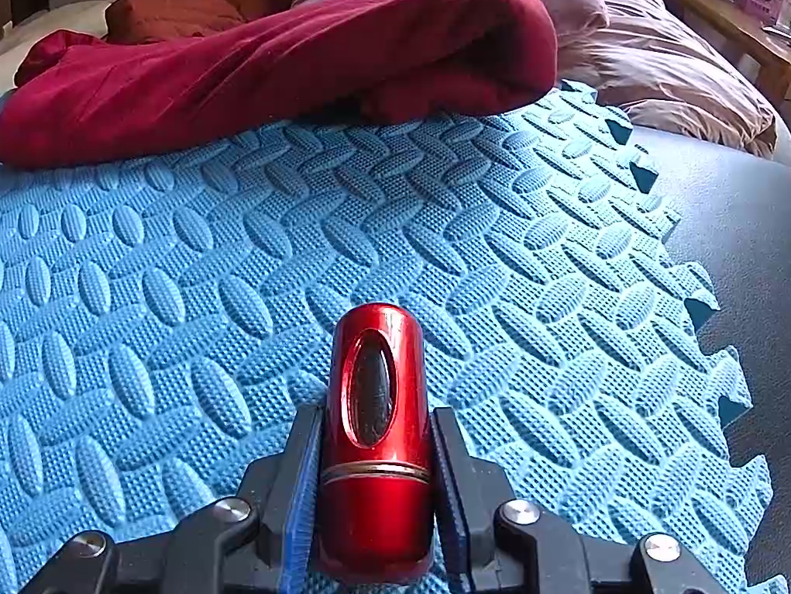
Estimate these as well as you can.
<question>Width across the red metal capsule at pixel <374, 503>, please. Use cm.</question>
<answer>2.5cm</answer>
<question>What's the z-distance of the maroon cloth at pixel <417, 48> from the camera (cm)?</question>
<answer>18.8cm</answer>
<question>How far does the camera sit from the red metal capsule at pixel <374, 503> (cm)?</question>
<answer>9.5cm</answer>
